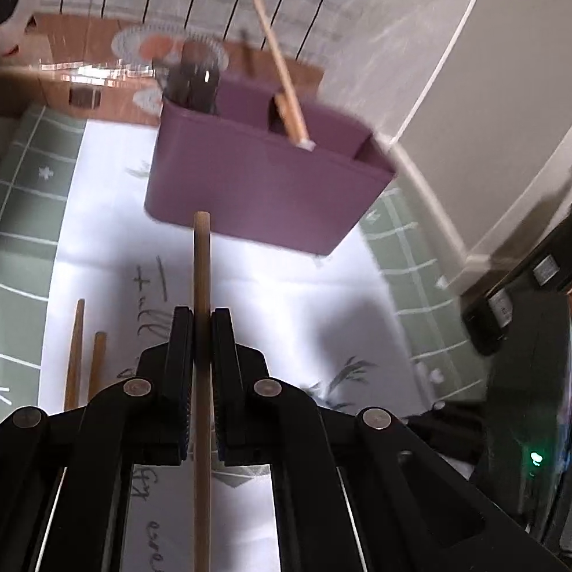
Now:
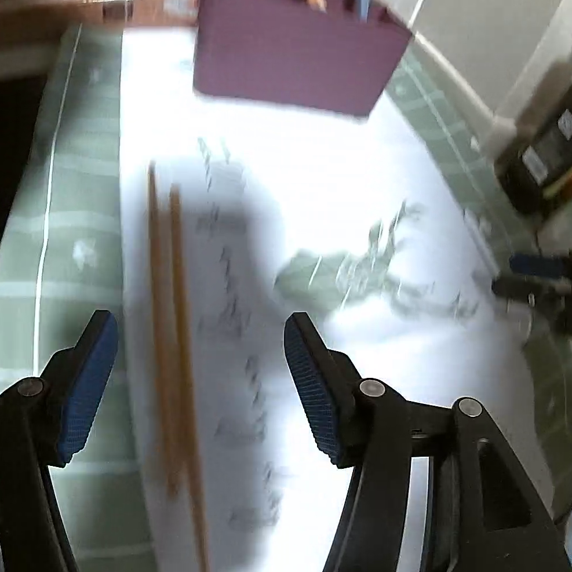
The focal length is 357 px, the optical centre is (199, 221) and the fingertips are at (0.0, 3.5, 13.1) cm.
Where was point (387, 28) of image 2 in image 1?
[366, 167]
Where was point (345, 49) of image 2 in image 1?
[316, 185]
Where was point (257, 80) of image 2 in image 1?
[212, 209]
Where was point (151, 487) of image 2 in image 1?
out of view
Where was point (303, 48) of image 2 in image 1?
[268, 185]
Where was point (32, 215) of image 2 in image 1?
out of view
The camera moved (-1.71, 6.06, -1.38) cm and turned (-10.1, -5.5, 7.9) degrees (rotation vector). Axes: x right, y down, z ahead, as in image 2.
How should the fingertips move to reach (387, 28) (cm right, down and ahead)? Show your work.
In image 1: (366, 167)
Lens distortion: too large to triangulate
Depth by eye ≈ 23.2 cm
Right of the camera ≈ 15.5 cm
Down from the camera ≈ -16.0 cm
Offset = (right, down, depth) − fingertips = (15.5, -16.0, 23.2) − (0.0, 3.5, 13.1) = (15.5, -19.5, 10.1) cm
Would closing now pinch that exact spot? no
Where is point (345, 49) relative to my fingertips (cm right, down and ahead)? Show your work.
In image 1: (316, 185)
Lens distortion: too large to triangulate
Depth by eye ≈ 25.5 cm
Right of the camera ≈ 12.2 cm
Down from the camera ≈ -14.4 cm
Offset = (right, down, depth) − fingertips = (12.2, -14.4, 25.5) − (0.0, 3.5, 13.1) = (12.2, -17.9, 12.4) cm
Would closing now pinch that exact spot? no
